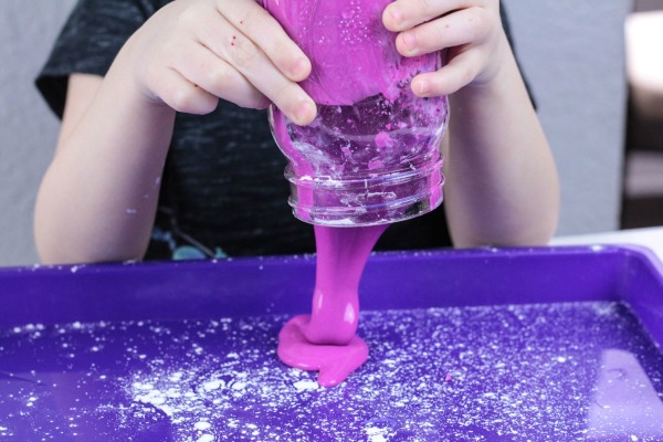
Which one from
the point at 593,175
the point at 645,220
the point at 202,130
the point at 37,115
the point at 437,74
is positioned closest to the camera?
the point at 437,74

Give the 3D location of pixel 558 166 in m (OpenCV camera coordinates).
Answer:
(0.38, -0.09, 1.43)

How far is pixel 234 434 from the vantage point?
52 centimetres

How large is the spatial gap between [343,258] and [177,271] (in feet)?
0.55

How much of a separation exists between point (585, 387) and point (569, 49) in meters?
0.91

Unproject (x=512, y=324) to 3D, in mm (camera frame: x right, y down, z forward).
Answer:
(139, 80, 667)

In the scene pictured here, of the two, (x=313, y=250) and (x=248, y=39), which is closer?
(x=248, y=39)

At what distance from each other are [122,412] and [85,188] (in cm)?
26

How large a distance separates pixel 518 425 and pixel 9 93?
835mm

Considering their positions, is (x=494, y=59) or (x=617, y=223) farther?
(x=617, y=223)

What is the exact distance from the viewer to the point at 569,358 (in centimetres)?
61

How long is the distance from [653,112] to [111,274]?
72.5 inches

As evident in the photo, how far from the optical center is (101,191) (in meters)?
0.74

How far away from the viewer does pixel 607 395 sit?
1.83 feet

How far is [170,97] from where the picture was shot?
56 centimetres

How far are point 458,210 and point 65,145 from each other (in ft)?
1.18

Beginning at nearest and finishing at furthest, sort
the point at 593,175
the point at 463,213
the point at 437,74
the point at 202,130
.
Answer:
the point at 437,74, the point at 463,213, the point at 202,130, the point at 593,175

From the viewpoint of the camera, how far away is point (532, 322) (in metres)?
0.67

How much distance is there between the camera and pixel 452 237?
0.86 meters

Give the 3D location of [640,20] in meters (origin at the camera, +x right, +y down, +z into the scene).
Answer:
(0.80, -0.52, 2.24)

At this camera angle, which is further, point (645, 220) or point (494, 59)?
point (645, 220)

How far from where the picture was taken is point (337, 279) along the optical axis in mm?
603

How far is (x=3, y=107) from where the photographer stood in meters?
1.11
